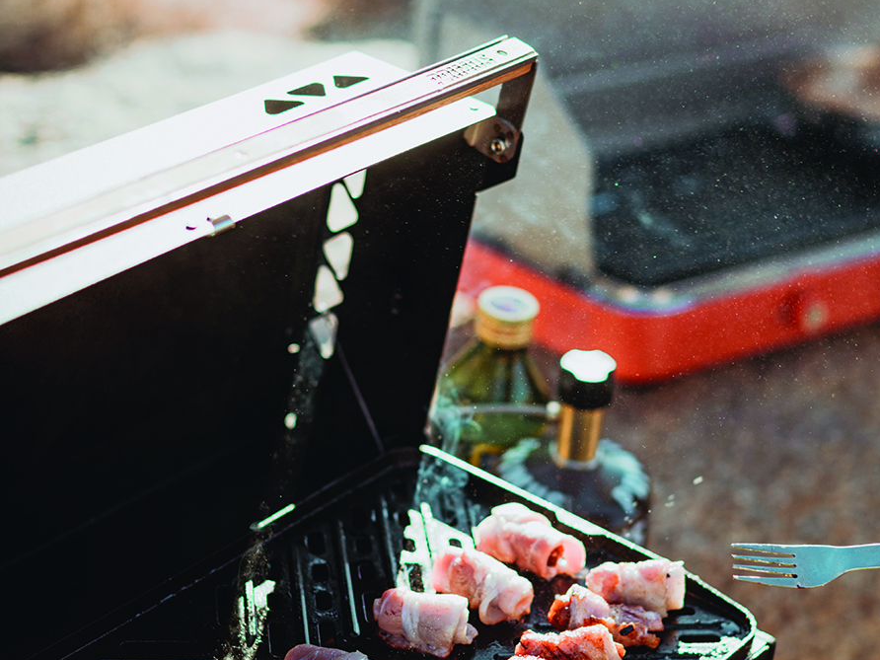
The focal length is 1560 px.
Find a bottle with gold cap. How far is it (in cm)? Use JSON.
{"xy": [584, 454], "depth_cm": 110.2}
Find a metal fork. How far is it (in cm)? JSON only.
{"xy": [826, 559], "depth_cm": 89.7}
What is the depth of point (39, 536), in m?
0.862
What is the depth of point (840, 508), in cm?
202.2
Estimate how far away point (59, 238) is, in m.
0.715
